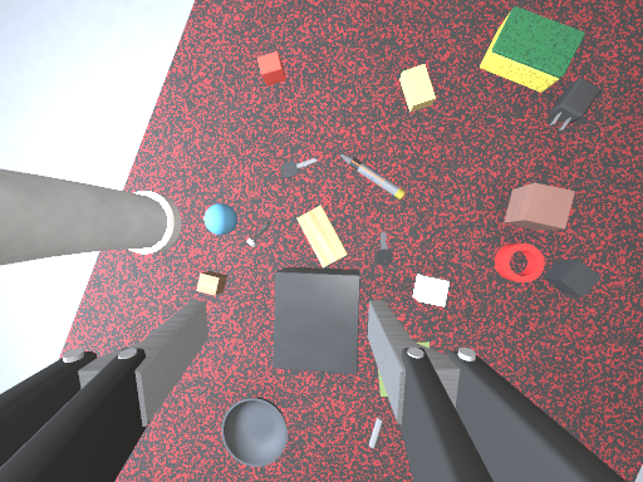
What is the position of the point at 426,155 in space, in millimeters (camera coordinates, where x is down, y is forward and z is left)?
(-115, 380, -141)

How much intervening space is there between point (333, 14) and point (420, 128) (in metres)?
0.201

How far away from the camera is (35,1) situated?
1.259 meters

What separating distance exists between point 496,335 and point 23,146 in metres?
1.873

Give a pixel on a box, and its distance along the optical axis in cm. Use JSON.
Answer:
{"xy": [317, 319], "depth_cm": 32.4}

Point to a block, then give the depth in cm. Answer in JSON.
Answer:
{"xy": [322, 236], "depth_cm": 36.4}

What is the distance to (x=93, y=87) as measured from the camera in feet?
4.031

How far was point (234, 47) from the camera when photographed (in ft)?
1.338

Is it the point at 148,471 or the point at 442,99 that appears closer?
the point at 442,99

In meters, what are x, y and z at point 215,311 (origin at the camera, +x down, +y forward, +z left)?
(0.102, 0.408, 0.153)

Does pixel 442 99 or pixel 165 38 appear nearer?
pixel 442 99

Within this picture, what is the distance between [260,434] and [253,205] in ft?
1.058

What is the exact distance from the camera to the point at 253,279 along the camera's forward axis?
403mm

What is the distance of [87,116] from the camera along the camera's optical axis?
48.45 inches

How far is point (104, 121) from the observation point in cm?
122.2

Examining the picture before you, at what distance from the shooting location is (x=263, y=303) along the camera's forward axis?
15.79 inches

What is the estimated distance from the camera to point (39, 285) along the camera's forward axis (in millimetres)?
1248

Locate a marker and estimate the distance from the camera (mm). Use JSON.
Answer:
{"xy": [373, 176], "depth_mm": 374}

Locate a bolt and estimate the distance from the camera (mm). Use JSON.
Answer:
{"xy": [258, 235], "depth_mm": 393}

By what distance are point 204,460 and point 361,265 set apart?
360 mm

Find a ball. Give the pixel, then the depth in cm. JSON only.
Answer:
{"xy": [220, 219], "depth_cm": 36.5}

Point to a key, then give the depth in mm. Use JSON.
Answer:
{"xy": [384, 251], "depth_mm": 382}

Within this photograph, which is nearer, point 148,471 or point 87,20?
point 148,471
